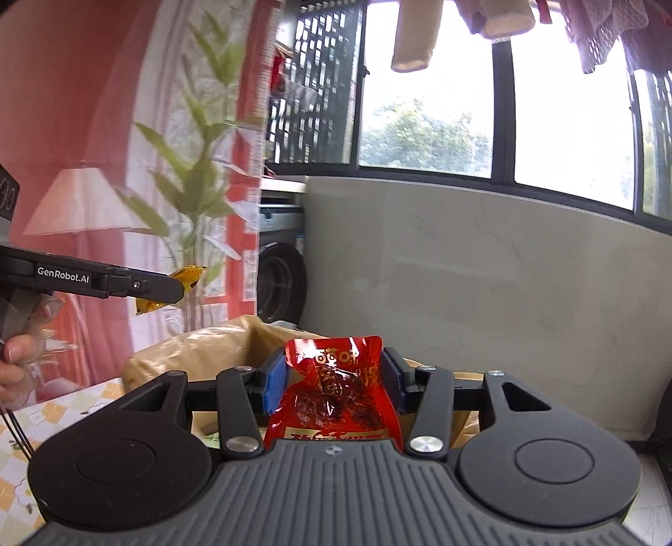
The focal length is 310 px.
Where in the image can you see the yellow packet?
(187, 275)

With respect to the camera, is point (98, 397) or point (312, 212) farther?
point (312, 212)

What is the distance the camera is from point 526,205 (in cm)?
107.6

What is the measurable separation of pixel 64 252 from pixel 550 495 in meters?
0.665

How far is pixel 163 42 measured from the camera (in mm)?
459

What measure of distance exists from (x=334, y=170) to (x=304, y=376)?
153.2cm

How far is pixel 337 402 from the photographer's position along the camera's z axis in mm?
113

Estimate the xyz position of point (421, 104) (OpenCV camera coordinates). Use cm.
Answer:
(43.4, -84.7, 132.4)

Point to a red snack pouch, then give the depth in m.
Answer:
[334,391], 0.117 m

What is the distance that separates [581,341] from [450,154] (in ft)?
3.451

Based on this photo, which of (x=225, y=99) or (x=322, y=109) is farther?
(x=322, y=109)

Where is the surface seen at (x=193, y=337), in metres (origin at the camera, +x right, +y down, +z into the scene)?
(-0.150, 0.064, 0.312)

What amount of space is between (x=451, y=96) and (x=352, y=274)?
1.006 meters

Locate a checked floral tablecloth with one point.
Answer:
(25,424)

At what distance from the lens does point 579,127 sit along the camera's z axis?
3.247ft

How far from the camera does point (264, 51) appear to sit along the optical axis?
69.3 centimetres

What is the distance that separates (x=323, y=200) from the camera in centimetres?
147.8

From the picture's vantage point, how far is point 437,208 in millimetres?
1248

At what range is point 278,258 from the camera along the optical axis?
130.8cm

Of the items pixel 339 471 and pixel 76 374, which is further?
pixel 76 374
